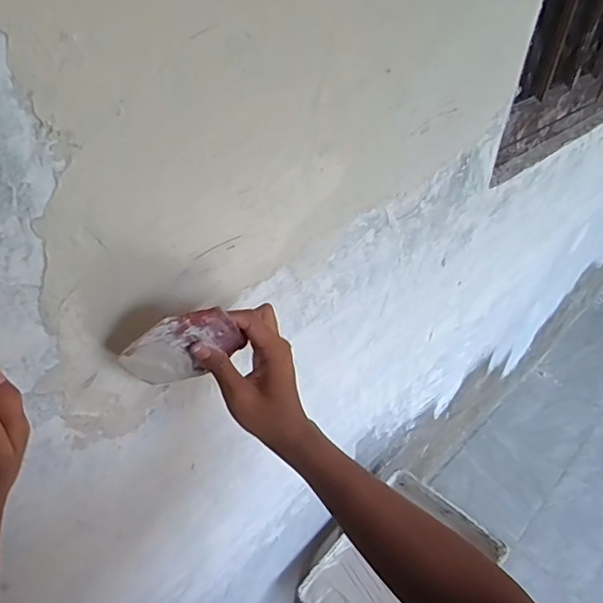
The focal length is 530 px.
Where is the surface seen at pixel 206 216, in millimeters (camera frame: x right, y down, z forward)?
(-80, -71, 448)

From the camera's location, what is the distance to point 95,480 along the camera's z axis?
51.4 centimetres

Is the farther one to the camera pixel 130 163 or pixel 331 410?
pixel 331 410

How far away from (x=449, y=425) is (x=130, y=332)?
1254mm

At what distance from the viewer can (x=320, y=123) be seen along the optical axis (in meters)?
0.490

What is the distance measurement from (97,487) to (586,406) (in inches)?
74.90

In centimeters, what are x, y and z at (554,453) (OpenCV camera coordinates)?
(85.1, 51.3, 179.0)

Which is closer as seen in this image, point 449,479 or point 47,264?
point 47,264

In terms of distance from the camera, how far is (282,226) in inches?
20.70

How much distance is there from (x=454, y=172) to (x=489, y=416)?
1348 millimetres

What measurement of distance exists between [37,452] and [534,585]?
5.045 ft

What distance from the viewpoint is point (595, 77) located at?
3.472 feet

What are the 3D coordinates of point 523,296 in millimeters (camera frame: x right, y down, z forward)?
(604, -14, 1444)

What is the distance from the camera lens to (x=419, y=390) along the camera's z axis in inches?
45.77

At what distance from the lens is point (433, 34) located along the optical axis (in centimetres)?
56.1

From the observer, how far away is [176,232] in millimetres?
434

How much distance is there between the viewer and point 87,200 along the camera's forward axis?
1.183ft

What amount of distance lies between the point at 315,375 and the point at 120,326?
365 millimetres

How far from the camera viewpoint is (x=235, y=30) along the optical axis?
38.1cm

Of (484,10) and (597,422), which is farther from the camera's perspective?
(597,422)

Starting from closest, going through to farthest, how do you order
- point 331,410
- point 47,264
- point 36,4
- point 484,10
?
point 36,4 → point 47,264 → point 484,10 → point 331,410

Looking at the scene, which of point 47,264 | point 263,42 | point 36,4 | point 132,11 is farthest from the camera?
point 263,42

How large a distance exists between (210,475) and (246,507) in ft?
0.549
